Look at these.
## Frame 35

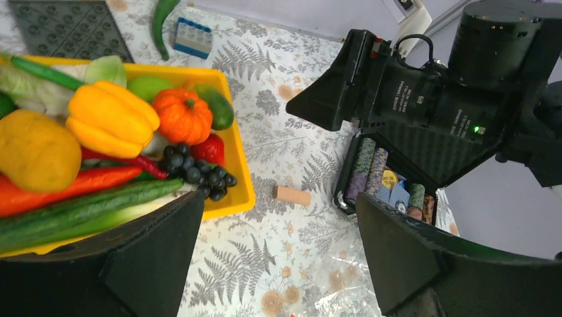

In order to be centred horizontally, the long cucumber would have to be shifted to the right.
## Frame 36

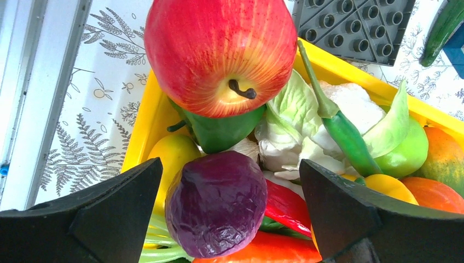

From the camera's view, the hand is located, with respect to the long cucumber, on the left.
